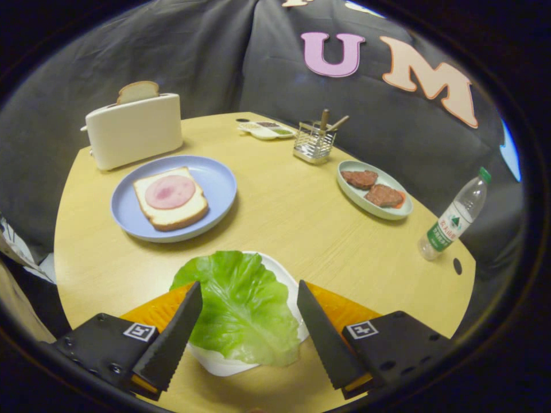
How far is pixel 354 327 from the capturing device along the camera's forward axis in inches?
2.65

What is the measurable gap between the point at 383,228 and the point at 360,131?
1.436ft

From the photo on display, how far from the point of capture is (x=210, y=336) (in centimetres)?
11.3

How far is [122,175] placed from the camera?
0.29 metres

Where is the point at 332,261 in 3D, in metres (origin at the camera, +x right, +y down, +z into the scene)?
(0.085, 0.091, 0.260)

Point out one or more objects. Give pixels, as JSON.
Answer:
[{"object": "draped black cloth wall", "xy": [203, 51]}]

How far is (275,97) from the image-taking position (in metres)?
0.71

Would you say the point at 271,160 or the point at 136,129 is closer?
the point at 136,129

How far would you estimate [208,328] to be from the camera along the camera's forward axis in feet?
0.39

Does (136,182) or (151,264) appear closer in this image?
(151,264)

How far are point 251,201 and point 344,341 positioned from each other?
28.5 cm

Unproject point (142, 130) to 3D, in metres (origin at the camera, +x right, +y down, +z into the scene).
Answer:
(-0.269, -0.189, 0.289)

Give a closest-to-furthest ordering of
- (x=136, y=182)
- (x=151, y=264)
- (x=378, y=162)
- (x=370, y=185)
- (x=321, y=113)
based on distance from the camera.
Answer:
(x=151, y=264), (x=136, y=182), (x=370, y=185), (x=378, y=162), (x=321, y=113)

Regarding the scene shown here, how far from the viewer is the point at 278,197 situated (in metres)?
0.34

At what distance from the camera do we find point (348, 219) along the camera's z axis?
0.33 metres

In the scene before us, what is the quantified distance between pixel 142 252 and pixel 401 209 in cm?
50.6

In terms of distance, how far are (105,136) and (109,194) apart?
0.14 m

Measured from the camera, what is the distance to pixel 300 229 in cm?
29.6
